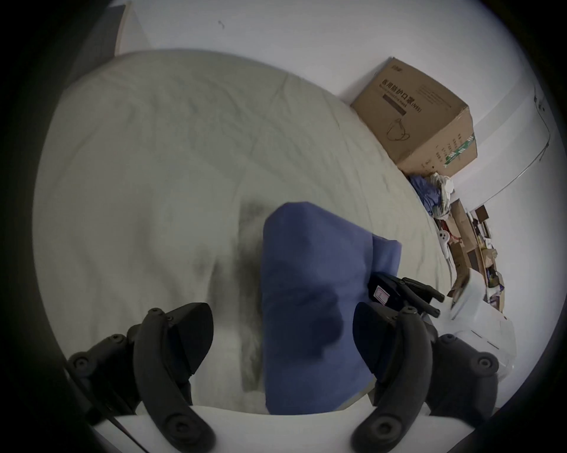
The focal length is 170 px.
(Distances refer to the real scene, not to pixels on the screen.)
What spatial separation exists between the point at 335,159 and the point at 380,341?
0.32m

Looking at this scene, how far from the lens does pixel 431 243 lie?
18.10 inches

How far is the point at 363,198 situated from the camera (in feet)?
0.99

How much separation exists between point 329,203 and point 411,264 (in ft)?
0.85

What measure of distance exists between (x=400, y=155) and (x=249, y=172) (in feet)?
2.54

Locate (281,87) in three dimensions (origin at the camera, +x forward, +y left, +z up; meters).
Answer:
(0.419, 0.008, 0.452)

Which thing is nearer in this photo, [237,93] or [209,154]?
[209,154]

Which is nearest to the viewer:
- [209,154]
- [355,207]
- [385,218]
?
[209,154]

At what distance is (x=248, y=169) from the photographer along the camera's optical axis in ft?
0.65

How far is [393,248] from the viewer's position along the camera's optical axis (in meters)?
0.20

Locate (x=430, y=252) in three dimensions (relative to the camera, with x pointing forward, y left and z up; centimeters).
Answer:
(41.5, -49.1, -8.3)

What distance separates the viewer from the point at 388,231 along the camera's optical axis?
297 mm

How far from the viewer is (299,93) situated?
0.46 meters

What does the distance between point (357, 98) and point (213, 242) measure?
1239mm

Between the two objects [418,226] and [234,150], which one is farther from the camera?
[418,226]

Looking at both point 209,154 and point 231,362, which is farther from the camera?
point 209,154

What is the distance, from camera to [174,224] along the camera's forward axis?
0.424ft

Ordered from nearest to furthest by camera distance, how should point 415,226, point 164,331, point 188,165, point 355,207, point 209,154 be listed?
1. point 164,331
2. point 188,165
3. point 209,154
4. point 355,207
5. point 415,226

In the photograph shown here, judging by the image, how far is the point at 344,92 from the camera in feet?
2.64

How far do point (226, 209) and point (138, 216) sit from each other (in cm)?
8.9

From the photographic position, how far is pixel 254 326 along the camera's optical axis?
0.406 ft

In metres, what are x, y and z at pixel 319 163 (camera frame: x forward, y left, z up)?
(0.278, -0.063, 0.113)

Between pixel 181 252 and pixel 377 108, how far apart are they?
109.7 cm
